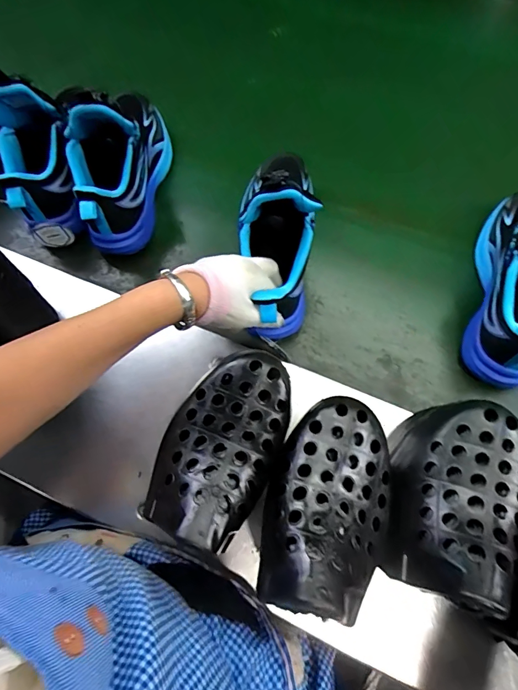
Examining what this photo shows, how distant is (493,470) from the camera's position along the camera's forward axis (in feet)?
1.001

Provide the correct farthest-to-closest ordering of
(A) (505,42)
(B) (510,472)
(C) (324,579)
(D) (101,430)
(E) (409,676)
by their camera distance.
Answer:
1. (A) (505,42)
2. (D) (101,430)
3. (E) (409,676)
4. (B) (510,472)
5. (C) (324,579)

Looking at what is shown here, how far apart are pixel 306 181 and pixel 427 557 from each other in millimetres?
424

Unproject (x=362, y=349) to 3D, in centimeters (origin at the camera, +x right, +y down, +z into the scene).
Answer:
(12.6, 0.5, 49.3)

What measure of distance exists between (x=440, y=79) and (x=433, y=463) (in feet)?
2.888

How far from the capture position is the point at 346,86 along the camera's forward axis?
844 millimetres

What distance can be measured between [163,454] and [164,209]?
0.392 metres

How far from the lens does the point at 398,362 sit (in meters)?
0.486

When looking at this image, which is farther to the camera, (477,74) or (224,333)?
(477,74)

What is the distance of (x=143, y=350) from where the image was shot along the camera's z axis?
19.00 inches

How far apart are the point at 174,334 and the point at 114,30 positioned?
0.401 meters

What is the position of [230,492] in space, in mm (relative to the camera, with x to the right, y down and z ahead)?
(-19, 98, 269)

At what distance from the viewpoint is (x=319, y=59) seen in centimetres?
78.4

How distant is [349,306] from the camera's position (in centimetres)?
51.4

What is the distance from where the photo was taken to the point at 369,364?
0.487 m

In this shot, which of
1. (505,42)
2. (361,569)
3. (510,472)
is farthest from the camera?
(505,42)

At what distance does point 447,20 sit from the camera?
30.15 inches

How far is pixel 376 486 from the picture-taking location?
0.933ft

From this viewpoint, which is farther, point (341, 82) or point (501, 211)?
point (341, 82)

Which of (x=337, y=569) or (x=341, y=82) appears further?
(x=341, y=82)

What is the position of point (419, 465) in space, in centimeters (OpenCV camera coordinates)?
(13.0, 9.8, 32.7)

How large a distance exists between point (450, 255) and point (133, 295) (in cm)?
44.9

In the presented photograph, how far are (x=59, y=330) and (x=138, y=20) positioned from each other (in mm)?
452
